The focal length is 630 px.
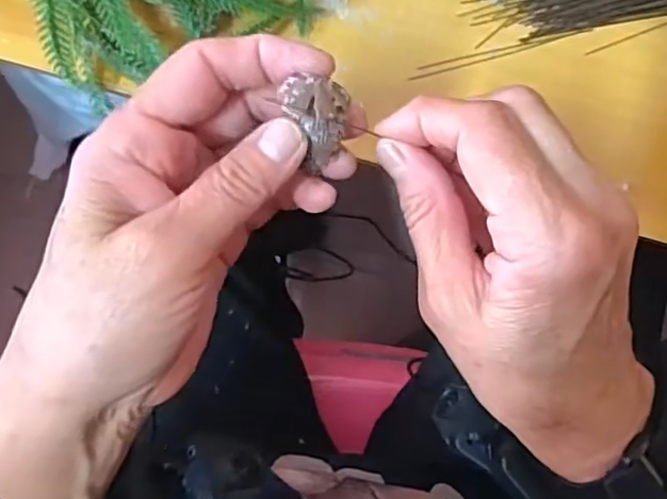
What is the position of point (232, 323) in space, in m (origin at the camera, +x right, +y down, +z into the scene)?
(-0.068, 0.052, 0.460)

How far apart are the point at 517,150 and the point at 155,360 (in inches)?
4.91

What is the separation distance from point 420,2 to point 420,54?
0.028 metres

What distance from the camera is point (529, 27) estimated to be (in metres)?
0.329

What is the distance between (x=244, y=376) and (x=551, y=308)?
317mm

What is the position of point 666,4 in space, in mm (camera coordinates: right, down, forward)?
(183, -135, 317)

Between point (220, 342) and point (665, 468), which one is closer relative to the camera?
point (665, 468)

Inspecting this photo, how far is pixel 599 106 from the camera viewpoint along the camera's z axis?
0.323 m

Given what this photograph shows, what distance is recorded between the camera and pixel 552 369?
18.4 cm

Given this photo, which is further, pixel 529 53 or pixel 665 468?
pixel 529 53

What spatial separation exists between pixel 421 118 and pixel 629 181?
0.617ft

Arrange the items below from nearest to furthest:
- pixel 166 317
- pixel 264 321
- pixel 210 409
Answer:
pixel 166 317 → pixel 210 409 → pixel 264 321

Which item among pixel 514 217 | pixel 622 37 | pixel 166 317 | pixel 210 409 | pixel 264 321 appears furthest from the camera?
pixel 264 321

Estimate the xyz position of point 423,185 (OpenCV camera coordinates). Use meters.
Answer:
(0.030, -0.021, 0.203)

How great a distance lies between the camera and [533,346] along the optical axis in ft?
0.591

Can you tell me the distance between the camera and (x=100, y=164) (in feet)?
0.657

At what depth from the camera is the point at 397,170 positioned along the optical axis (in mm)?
208

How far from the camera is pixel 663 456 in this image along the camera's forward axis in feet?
0.660

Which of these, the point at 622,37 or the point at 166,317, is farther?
the point at 622,37

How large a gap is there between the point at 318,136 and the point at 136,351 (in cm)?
8.6

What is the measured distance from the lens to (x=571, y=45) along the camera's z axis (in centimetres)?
32.8

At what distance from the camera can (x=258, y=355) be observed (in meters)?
0.468

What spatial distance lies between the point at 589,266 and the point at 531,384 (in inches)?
1.71
